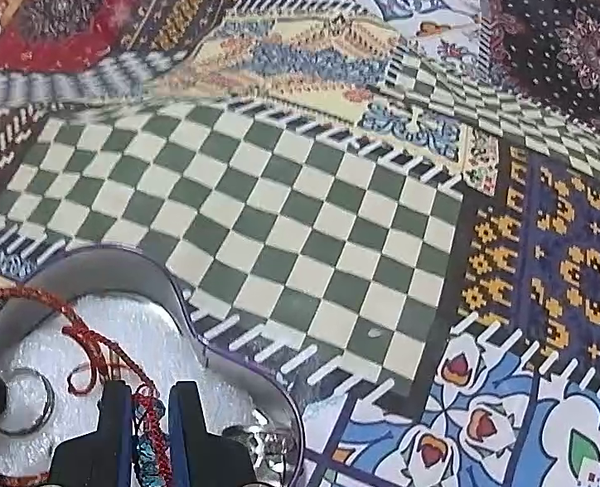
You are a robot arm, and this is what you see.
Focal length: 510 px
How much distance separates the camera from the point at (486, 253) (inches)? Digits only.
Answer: 8.3
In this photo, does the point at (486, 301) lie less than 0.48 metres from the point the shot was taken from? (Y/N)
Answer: Y
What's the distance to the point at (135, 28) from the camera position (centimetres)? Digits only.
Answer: 45.2
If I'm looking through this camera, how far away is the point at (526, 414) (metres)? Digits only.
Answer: 0.169
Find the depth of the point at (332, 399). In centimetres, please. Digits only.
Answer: 16.7
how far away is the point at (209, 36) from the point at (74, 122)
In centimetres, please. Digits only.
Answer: 23.2
